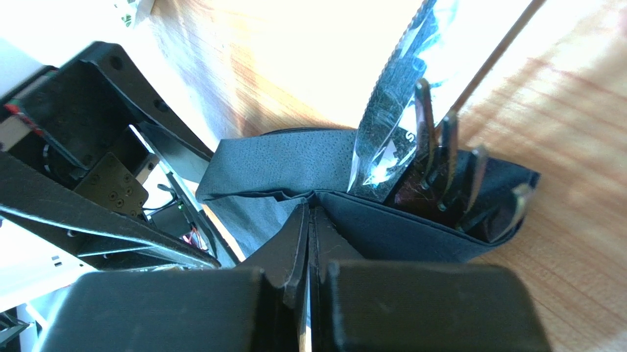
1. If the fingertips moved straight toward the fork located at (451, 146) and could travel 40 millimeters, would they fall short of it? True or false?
True
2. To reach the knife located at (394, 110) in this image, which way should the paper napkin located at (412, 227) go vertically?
Up
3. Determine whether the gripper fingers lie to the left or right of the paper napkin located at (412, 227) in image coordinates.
Left
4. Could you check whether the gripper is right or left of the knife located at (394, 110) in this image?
Left
